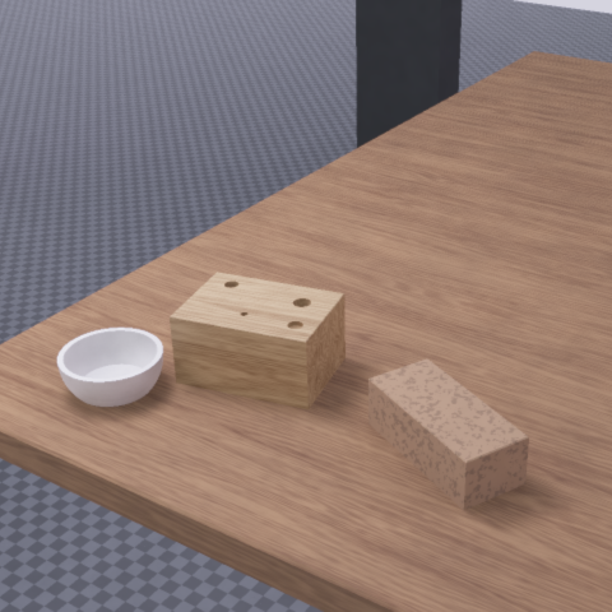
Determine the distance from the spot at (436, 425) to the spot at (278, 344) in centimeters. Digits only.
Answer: 13
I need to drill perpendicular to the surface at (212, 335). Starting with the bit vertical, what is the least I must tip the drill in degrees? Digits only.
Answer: 90
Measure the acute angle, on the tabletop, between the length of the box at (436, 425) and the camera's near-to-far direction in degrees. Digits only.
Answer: 28
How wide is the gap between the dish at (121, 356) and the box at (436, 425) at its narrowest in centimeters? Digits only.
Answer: 16
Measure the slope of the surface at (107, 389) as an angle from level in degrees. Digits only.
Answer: 82
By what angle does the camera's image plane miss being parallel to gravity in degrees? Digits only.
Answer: 29
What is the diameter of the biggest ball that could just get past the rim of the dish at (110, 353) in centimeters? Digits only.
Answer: 7
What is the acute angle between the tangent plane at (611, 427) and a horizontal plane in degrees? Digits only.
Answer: 0
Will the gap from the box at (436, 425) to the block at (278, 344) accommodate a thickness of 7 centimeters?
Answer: No
